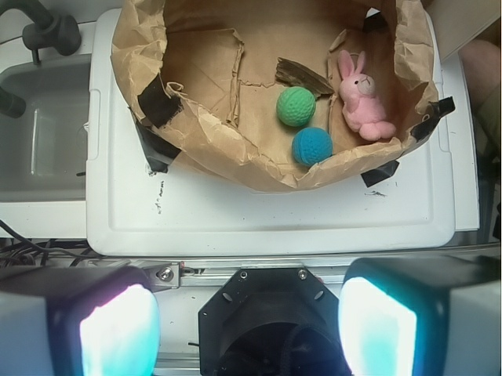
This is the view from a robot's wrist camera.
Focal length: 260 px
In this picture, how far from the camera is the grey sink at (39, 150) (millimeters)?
It's 335 millimeters away.
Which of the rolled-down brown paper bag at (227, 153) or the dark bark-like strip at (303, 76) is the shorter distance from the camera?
The rolled-down brown paper bag, by the look of it.
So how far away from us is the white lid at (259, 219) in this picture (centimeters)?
Looks like 28.3 centimeters.
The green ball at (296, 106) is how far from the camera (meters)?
0.253 meters, roughly.
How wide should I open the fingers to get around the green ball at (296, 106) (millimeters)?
39 millimeters or so.
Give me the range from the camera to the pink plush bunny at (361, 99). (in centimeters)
25.6 centimeters, roughly.
